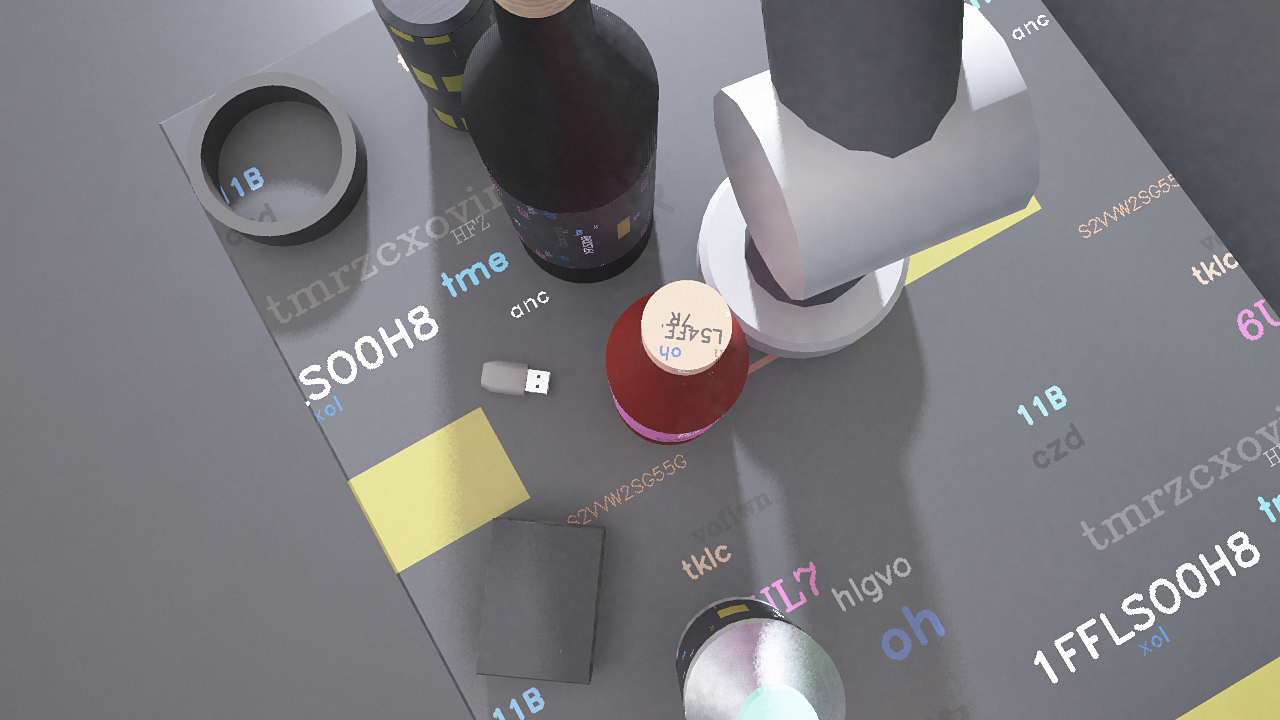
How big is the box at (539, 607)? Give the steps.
Physical size ~ 7.8 cm
Opposite edges: (533, 679), (548, 521)
Apparent size = sqrt((548 - 533)**2 + (679 - 521)**2) = 159 px
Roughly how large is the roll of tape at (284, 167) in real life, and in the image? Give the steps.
Physical size ~ 9.6 cm
Opposite edges: (214, 96), (340, 223)
Apparent size = sqrt((340 - 214)**2 + (223 - 96)**2) = 179 px
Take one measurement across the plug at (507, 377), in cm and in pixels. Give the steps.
Physical size ~ 3.6 cm
Opposite edges: (482, 374), (548, 383)
Apparent size = sqrt((548 - 482)**2 + (383 - 374)**2) = 67 px
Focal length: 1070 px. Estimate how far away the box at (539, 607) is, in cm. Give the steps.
Depth = focal length * physical size / apparent size = 1070 * 7.8 / 159 = 52.5 cm
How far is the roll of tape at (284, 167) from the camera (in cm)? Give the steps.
Depth = focal length * physical size / apparent size = 1070 * 9.6 / 179 = 57.4 cm
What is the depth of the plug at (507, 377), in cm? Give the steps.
Depth = focal length * physical size / apparent size = 1070 * 3.6 / 67 = 57.5 cm
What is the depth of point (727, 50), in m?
0.607
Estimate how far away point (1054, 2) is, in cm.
28.3
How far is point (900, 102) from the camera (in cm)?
34.5
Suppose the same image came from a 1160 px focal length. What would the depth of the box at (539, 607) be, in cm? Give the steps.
Depth = focal length * physical size / apparent size = 1160 * 7.8 / 159 = 56.9 cm
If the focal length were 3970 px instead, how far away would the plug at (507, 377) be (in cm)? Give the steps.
Depth = focal length * physical size / apparent size = 3970 * 3.6 / 67 = 213.3 cm
